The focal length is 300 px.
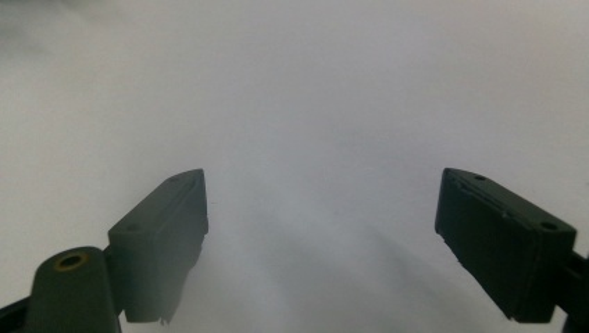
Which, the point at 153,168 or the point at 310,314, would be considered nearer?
the point at 310,314

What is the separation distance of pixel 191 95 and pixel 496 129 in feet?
0.575

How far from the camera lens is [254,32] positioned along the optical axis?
0.224 metres

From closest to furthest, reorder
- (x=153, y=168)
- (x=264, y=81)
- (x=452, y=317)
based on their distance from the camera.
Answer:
(x=452, y=317), (x=153, y=168), (x=264, y=81)

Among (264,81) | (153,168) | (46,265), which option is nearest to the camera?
(46,265)

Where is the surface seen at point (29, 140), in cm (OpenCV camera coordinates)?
(-15.1, -1.4, 17.1)

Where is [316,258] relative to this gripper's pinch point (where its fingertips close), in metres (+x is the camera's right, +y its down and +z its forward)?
(0.000, 0.031, 0.011)

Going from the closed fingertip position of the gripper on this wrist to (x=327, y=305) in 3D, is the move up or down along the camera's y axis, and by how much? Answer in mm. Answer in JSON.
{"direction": "down", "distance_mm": 46}

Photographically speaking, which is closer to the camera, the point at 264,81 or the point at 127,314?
the point at 127,314

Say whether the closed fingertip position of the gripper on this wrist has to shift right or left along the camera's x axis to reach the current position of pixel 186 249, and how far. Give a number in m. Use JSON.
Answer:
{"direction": "left", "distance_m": 0.037}

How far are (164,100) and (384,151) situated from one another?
133mm

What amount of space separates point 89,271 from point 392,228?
10.8 cm

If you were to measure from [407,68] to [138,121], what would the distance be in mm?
168

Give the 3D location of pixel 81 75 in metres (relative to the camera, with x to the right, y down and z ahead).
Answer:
(-0.145, -0.062, 0.204)

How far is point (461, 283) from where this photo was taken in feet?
0.375

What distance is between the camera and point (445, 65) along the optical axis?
192 mm

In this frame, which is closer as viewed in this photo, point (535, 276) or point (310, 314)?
point (535, 276)

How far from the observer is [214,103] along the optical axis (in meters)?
0.181

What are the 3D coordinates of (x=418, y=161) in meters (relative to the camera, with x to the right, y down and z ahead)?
(0.062, -0.002, 0.149)

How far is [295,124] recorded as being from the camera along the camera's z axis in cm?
16.8

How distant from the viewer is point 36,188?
0.496ft

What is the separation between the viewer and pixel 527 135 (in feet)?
0.513

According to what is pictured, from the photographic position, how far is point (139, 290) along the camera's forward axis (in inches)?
2.57

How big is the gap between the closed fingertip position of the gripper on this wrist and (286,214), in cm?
3.0

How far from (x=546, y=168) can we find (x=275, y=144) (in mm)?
132

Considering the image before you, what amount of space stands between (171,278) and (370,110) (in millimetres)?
136

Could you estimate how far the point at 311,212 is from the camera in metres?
0.135
